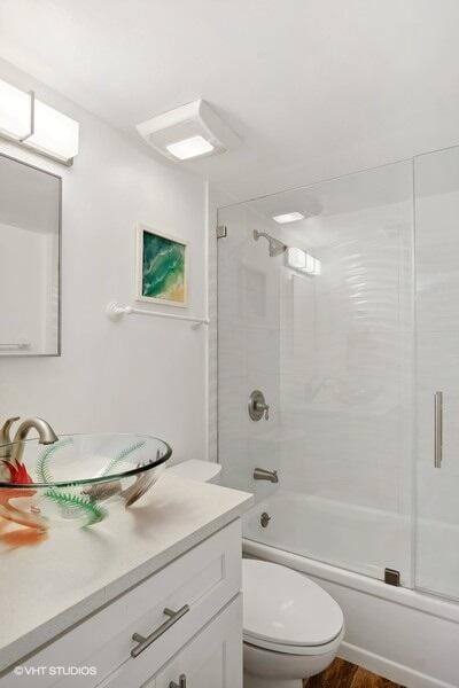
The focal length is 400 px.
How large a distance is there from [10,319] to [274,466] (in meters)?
1.58

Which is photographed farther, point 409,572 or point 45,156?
point 409,572

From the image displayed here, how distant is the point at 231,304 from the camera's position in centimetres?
222

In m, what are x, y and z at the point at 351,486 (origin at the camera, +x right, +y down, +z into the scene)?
(0.66, 0.77, 2.16)

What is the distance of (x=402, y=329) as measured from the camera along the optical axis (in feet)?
6.61

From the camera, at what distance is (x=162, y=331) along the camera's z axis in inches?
71.2

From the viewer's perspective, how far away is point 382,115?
5.03 ft

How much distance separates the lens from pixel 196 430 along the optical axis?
6.68ft

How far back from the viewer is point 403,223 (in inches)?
79.5

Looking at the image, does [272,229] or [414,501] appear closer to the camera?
[414,501]

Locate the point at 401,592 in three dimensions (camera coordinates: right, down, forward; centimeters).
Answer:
(70, 101, 162)

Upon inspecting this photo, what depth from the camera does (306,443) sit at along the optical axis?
88.3 inches

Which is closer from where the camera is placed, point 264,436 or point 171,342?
point 171,342

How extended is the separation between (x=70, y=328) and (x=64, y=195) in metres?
0.46

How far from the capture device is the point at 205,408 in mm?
2107

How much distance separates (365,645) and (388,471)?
2.58ft

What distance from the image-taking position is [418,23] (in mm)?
1106

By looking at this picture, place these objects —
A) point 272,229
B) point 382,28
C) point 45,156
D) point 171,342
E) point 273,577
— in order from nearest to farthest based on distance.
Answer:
point 382,28
point 45,156
point 273,577
point 171,342
point 272,229

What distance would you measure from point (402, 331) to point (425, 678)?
4.70ft

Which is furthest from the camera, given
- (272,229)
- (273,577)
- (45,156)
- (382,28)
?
(272,229)

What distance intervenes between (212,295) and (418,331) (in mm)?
1046

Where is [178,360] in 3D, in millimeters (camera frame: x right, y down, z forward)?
(-243, 79, 1907)

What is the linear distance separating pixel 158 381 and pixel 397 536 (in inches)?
54.1
